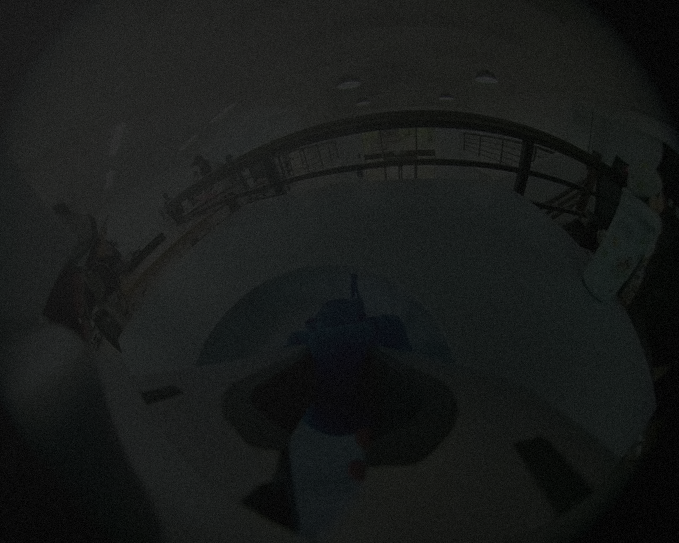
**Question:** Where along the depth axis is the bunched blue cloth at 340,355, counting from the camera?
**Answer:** From the viewpoint of this photo, the bunched blue cloth at 340,355 is 3.3 inches away.

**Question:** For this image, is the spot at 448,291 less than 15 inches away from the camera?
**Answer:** Yes

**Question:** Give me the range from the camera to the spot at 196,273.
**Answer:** The range from the camera to the spot at 196,273 is 13.4 inches.

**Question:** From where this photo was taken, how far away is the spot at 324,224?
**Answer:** Along the camera's viewing axis, the spot at 324,224 is 14.8 inches out.

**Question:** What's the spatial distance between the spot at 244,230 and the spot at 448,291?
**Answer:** The distance of the spot at 244,230 from the spot at 448,291 is about 22.0 inches.

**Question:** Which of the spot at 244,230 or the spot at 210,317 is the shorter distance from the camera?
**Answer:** Between the spot at 244,230 and the spot at 210,317, the one closer to the camera is the spot at 210,317.

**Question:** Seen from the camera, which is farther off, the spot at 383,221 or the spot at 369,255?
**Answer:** Of the spot at 383,221 and the spot at 369,255, the one farther from the camera is the spot at 383,221.

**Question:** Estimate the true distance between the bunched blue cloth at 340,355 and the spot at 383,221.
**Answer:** The 3D distance between the bunched blue cloth at 340,355 and the spot at 383,221 comes to 12.0 inches.

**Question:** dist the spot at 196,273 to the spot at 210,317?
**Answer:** The real-world distance between the spot at 196,273 and the spot at 210,317 is approximately 8.5 inches.

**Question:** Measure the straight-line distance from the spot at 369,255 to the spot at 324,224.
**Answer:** Between the spot at 369,255 and the spot at 324,224, the distance is 6.6 inches.

